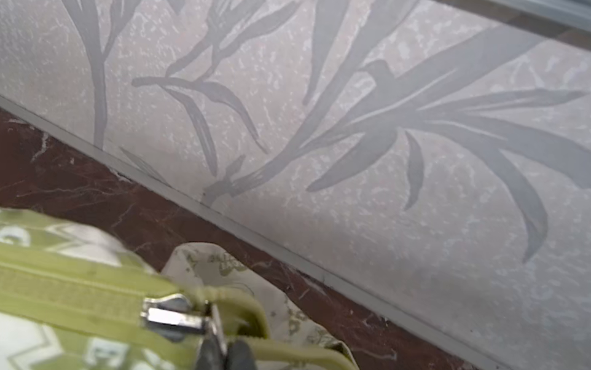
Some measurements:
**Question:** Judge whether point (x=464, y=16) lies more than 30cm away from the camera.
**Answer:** yes

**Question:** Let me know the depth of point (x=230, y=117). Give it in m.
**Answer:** The depth is 0.528m.

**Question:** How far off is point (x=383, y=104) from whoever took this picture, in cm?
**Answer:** The depth is 45.8cm.

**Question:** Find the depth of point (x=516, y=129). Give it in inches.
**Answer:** The depth is 17.1in.

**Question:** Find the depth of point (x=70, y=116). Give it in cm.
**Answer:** About 62.0cm.

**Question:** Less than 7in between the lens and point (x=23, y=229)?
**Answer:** yes

